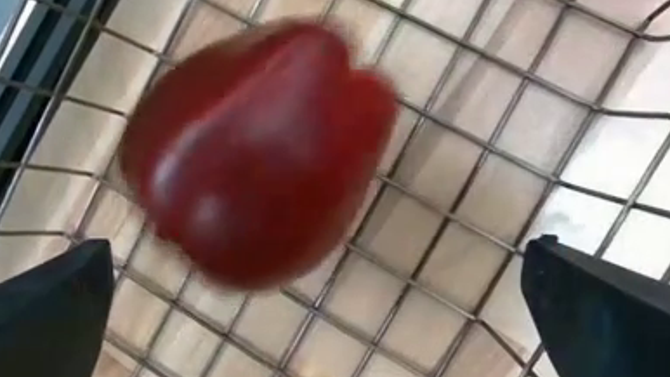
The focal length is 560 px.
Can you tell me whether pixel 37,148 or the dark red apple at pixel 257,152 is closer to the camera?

the dark red apple at pixel 257,152

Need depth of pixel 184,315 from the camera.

22.5 cm

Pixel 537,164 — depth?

20.9 cm

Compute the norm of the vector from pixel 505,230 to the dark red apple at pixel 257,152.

10.5 cm

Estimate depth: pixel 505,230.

21.1 cm

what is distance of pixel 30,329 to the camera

7.3 cm

